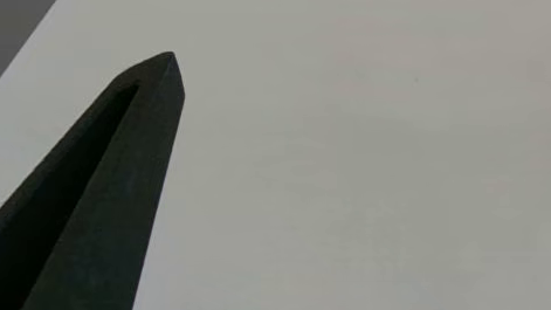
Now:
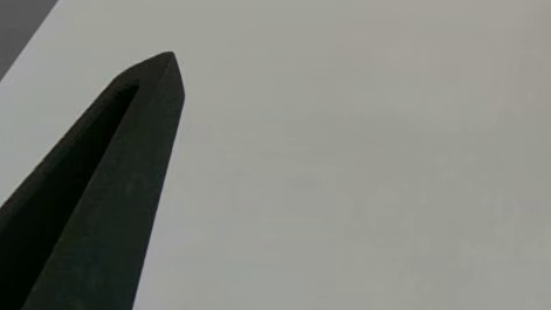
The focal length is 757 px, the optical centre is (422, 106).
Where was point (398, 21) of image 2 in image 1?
[396, 24]
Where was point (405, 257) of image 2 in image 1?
[402, 260]
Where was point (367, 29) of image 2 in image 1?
[365, 32]
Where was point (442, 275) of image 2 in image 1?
[439, 278]
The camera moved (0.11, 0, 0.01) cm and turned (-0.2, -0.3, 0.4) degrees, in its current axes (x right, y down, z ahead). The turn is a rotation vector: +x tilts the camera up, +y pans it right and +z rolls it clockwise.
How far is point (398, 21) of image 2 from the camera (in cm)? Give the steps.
Match in image 1: (396, 24)
Lens distortion: small
Corrected for the turn = (396, 24) rotated by (0.2, 0.3, -0.4) degrees = (399, 22)
Parallax in x = 399 - 398 = 1 px, too small to triangulate
Depth by eye ≈ 46.7 cm
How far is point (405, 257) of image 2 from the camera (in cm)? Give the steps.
Match in image 1: (402, 260)
Lens distortion: small
Corrected for the turn = (402, 260) rotated by (0.2, 0.3, -0.4) degrees = (407, 257)
Parallax in x = 407 - 405 = 2 px, too small to triangulate
Depth by eye ≈ 33.9 cm
